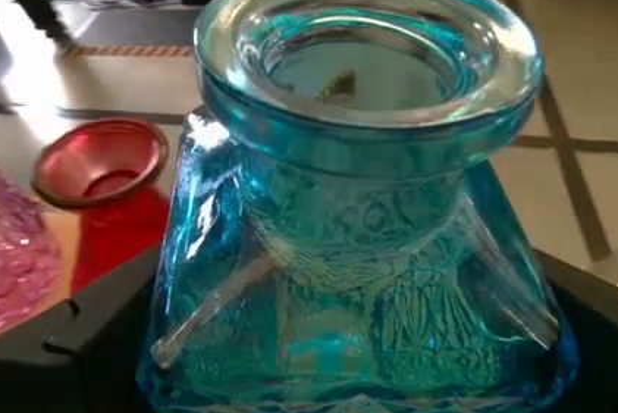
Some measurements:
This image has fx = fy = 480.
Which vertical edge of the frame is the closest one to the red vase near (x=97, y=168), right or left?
left
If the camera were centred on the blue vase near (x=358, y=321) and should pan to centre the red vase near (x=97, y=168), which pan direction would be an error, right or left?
right
